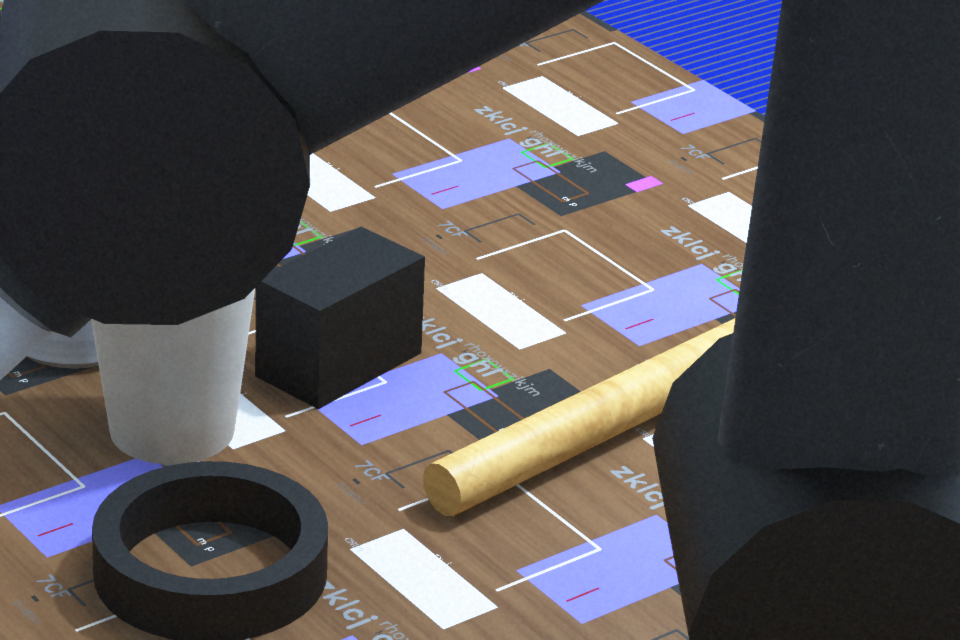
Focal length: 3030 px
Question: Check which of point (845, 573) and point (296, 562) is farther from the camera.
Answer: point (296, 562)

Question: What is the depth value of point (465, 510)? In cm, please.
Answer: approx. 133 cm

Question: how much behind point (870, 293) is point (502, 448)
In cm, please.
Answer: approx. 42 cm

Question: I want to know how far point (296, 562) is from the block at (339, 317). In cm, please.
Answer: approx. 17 cm

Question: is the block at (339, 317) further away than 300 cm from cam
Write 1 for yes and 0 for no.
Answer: 0

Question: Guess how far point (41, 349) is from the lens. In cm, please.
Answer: approx. 141 cm

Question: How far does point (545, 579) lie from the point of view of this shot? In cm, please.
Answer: approx. 129 cm

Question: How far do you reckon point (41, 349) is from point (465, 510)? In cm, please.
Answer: approx. 22 cm

